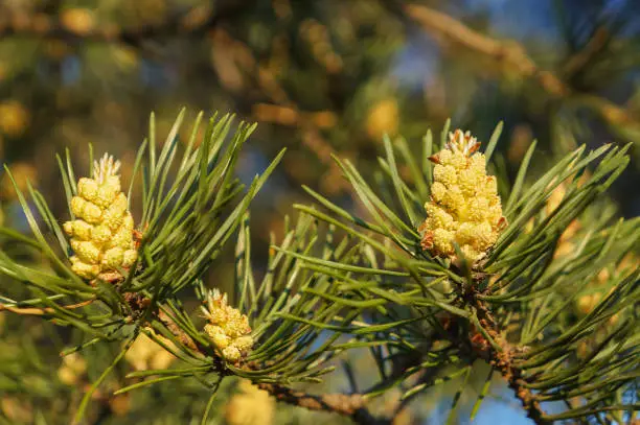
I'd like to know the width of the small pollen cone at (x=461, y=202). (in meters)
My estimate is 0.019 m.
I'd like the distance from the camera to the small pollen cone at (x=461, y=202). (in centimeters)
Close to 23.5 cm.
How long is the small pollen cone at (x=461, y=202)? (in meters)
It comes to about 0.032 m.
